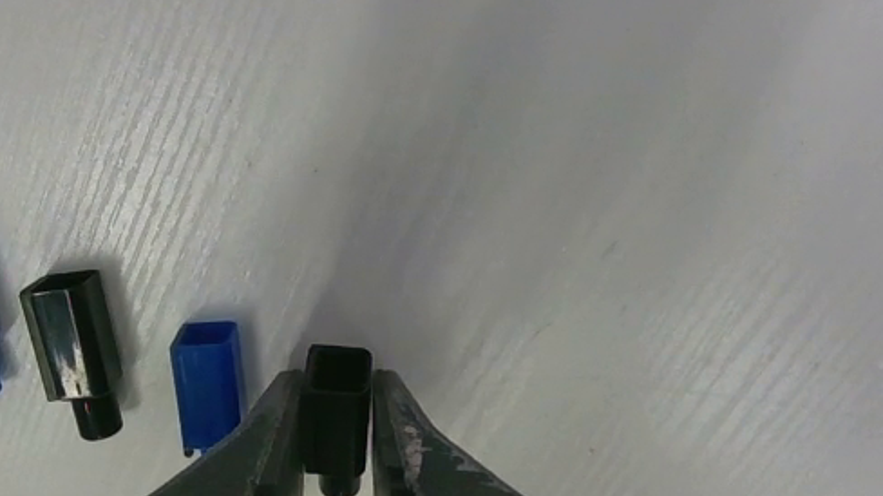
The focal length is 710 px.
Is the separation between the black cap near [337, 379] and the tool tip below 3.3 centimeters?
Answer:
Yes.
